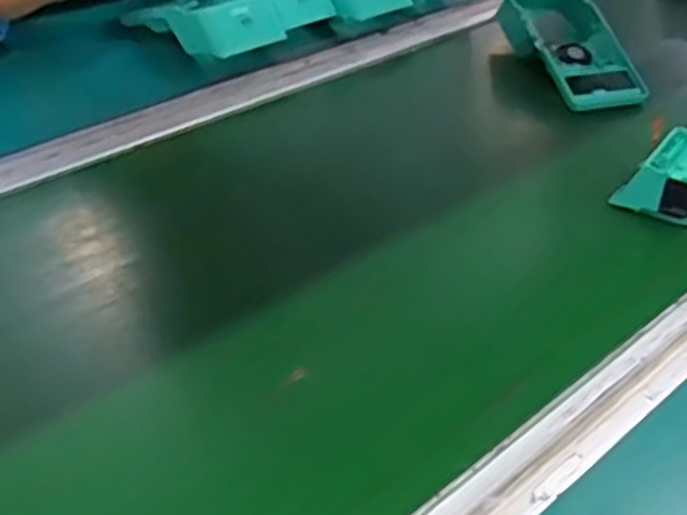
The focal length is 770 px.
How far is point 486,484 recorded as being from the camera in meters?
0.370

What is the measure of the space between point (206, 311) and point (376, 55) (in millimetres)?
333

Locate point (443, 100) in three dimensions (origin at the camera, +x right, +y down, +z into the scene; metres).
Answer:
(0.108, -0.165, 0.832)

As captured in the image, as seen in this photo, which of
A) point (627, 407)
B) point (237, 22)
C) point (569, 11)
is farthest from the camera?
point (569, 11)

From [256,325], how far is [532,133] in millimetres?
364

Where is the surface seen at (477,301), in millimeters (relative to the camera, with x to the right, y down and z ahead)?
(140, 47, 799)

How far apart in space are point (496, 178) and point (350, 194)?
0.155 meters

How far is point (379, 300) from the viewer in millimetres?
837

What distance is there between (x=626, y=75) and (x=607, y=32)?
5.6 centimetres

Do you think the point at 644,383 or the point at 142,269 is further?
the point at 142,269

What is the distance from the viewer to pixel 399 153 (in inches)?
32.32

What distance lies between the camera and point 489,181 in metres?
0.791

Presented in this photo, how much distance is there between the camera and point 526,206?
30.21 inches

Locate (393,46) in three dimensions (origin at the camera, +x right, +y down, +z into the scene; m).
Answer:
(0.053, -0.220, 0.827)

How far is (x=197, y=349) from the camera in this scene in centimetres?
87.3

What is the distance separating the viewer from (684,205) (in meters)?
0.544

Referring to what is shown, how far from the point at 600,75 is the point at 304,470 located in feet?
1.695

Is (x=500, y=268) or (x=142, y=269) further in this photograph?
(x=142, y=269)

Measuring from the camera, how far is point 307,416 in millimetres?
862

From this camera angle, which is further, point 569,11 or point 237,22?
point 569,11

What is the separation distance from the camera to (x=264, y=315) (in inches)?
34.26

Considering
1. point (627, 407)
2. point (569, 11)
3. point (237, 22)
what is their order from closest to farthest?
point (627, 407) → point (237, 22) → point (569, 11)

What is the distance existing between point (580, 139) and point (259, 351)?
1.351ft
